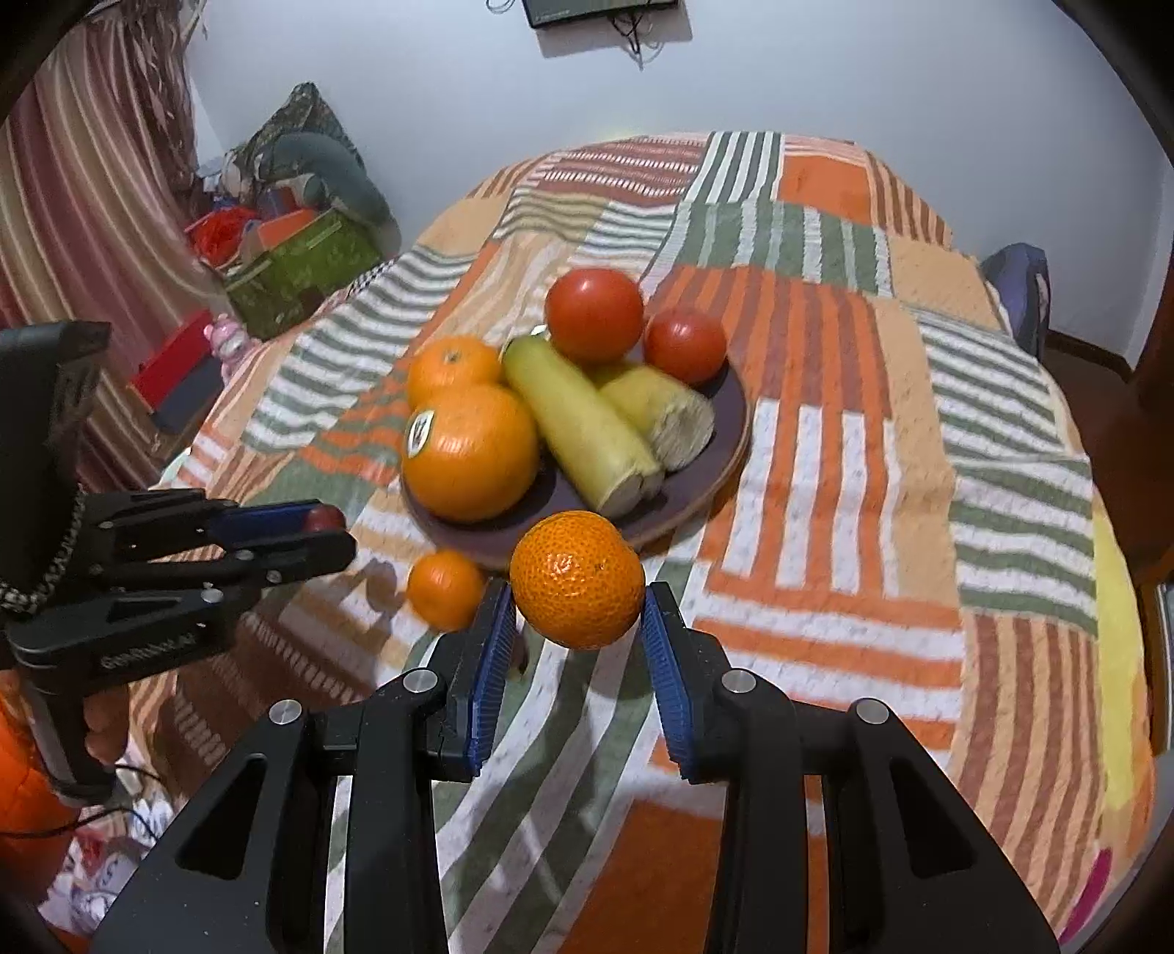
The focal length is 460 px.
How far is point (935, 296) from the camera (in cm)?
28.0
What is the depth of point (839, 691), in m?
0.126
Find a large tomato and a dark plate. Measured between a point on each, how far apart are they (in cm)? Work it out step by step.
Large tomato: at (593, 306), depth: about 19.4 cm
Dark plate: at (486, 541), depth: about 20.4 cm
Gap across the image: about 11.7 cm
Depth gap = 20.4 - 19.4 = 1.0 cm
Straight-line distance = sqrt(gap across the image^2 + depth gap^2) = sqrt(11.7^2 + 1.0^2) = 11.7 cm
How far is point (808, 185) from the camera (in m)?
0.381
